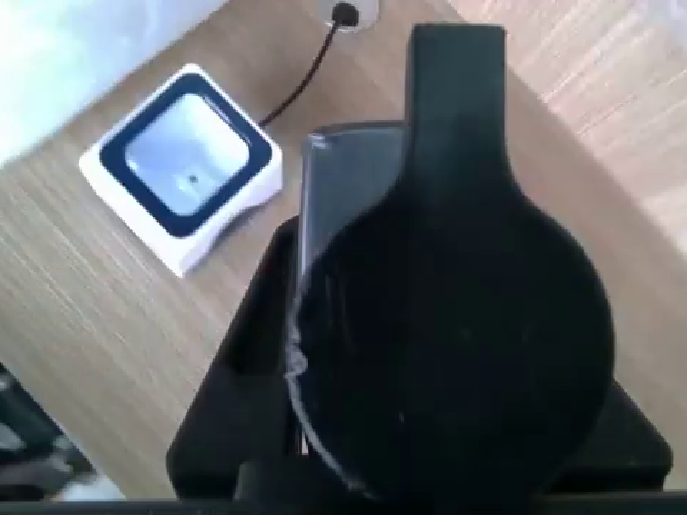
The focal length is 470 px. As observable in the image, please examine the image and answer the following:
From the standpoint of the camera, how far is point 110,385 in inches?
12.55

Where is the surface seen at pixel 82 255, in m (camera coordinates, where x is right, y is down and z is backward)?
(-0.188, -0.002, -0.332)

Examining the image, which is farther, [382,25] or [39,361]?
[382,25]

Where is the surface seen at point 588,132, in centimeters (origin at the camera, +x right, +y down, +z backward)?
(20.7, -10.6, -39.2)

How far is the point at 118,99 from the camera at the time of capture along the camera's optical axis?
0.356 metres

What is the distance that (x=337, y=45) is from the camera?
0.395 metres

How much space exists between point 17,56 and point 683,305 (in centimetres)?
51.6

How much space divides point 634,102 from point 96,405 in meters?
0.442

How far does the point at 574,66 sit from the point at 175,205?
31.6 centimetres

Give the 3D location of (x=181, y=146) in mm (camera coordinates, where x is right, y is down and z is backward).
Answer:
(-104, -71, -297)

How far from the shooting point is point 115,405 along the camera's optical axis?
12.48 inches

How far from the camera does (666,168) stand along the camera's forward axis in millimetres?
364

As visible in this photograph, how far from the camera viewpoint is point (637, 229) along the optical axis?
15.77 inches

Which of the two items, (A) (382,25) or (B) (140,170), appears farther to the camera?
(A) (382,25)

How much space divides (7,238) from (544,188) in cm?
41.6

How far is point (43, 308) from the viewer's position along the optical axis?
12.66 inches

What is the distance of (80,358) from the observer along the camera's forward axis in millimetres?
319

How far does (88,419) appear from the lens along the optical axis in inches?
12.31

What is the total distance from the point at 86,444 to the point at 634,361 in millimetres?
418

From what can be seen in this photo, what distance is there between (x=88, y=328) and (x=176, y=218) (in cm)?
11.1

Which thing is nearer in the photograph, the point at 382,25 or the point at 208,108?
the point at 208,108
